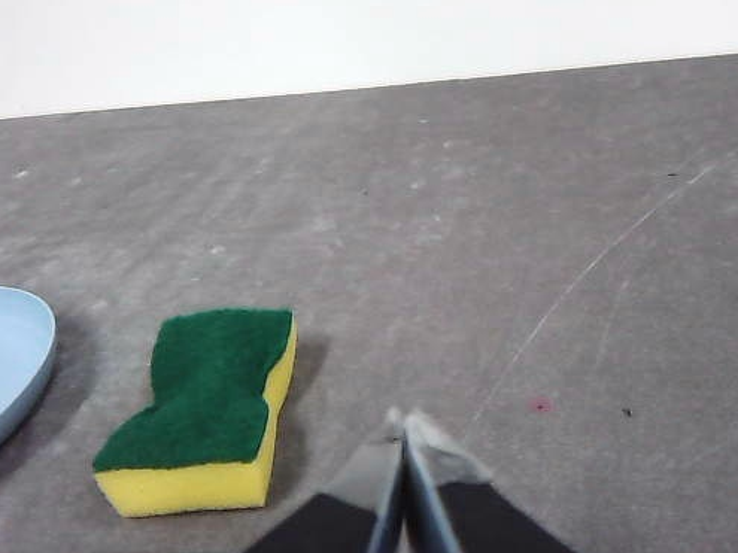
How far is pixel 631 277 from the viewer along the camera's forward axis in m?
0.369

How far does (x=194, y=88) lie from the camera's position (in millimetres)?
817

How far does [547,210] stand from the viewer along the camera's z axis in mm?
453

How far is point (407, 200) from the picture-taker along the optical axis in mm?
501

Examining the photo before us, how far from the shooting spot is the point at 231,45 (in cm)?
78.1

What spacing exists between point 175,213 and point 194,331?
0.783ft

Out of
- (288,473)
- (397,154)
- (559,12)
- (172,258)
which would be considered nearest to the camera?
(288,473)

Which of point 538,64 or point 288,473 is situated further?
point 538,64

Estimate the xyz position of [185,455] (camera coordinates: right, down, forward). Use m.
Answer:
(-0.071, 0.069, 0.263)

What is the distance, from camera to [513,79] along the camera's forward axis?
2.350 feet

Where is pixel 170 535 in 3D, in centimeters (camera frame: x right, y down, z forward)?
(-7.9, 10.3, 27.0)

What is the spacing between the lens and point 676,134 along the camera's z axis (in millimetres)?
528

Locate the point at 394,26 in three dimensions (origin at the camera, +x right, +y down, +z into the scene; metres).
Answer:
(0.028, -0.270, 0.737)

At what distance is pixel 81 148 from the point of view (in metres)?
0.728

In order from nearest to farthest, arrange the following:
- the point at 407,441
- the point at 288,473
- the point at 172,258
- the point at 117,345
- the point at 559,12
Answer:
the point at 407,441 → the point at 288,473 → the point at 117,345 → the point at 172,258 → the point at 559,12

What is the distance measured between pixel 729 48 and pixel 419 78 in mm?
323

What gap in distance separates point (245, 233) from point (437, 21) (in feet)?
1.218

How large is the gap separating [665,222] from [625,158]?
0.352ft

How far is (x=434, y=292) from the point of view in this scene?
1.276ft

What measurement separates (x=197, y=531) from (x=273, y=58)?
2.034ft

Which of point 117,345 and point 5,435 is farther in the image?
point 117,345

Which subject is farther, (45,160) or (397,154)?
(45,160)

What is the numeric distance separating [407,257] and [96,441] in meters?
0.208
